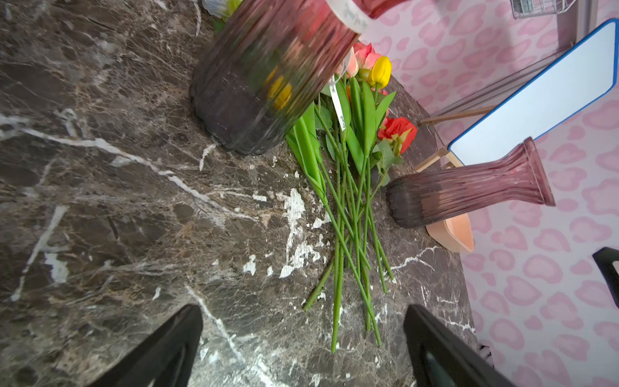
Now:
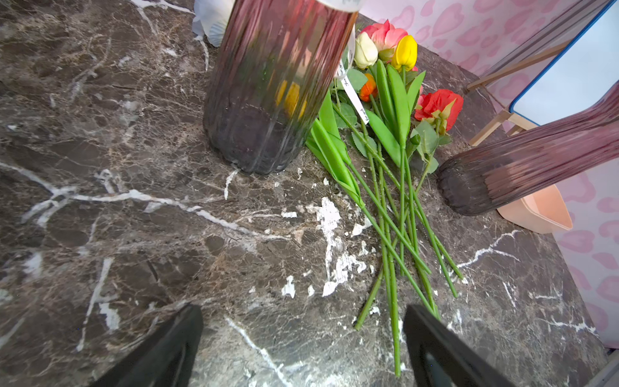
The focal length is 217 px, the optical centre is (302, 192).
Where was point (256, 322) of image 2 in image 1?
[215, 293]
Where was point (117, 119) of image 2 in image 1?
[90, 57]
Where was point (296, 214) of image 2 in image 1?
[266, 198]
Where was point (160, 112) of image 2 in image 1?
[140, 63]
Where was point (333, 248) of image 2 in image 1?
[294, 235]
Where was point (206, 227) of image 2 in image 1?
[176, 194]
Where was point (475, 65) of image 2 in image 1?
[428, 104]
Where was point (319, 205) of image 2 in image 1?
[288, 195]
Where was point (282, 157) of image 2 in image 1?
[263, 143]
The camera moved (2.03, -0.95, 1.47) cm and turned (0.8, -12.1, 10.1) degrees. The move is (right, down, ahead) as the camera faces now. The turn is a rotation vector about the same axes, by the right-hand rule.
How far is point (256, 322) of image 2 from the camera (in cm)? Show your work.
In image 1: (215, 293)
Lens distortion: small, but non-square pixels can throw off triangulation
Depth ~ 19.0 cm
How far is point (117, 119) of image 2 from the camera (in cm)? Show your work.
In image 1: (90, 57)
Lens distortion: small, but non-square pixels can throw off triangulation
Depth ~ 19.6 cm
